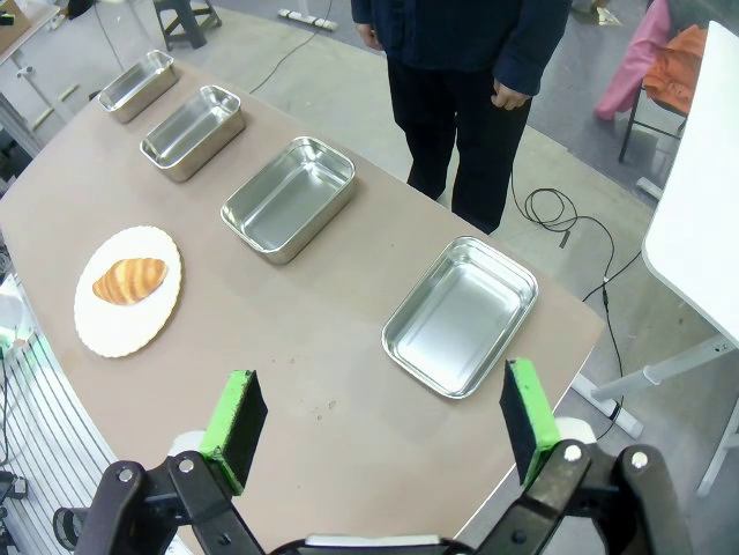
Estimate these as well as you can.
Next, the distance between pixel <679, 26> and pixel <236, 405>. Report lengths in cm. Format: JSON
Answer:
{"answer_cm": 209.1}
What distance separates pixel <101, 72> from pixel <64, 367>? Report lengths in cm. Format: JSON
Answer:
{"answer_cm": 254.0}
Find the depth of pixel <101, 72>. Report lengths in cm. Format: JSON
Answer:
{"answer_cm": 210.6}
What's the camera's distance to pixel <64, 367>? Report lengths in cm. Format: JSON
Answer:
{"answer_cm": 55.7}
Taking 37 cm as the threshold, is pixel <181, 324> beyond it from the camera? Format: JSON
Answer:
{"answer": true}
